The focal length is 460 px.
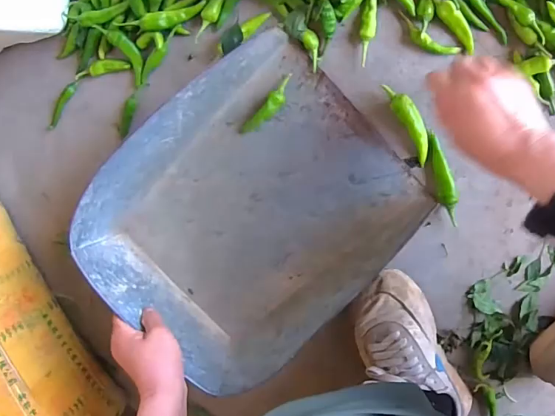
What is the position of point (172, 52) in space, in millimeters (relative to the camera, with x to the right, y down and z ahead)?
(-128, -181, 500)

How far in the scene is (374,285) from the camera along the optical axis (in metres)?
0.498

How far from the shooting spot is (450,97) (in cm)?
35.9

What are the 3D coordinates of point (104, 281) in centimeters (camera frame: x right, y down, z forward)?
(-19.1, 7.1, 46.4)

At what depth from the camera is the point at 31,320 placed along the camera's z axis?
0.546 meters

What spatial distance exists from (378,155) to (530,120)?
19.1 cm

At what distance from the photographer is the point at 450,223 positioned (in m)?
0.497

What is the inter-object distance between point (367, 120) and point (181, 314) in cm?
31.2

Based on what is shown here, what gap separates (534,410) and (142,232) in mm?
601

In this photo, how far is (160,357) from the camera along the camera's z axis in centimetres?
41.6

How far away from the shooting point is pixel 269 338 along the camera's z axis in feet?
1.678

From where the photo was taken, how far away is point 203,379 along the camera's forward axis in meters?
0.465

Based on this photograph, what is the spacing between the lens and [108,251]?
513 mm

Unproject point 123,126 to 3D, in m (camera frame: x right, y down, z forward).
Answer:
(-0.194, -0.105, 0.539)

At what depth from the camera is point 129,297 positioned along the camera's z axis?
19.01 inches
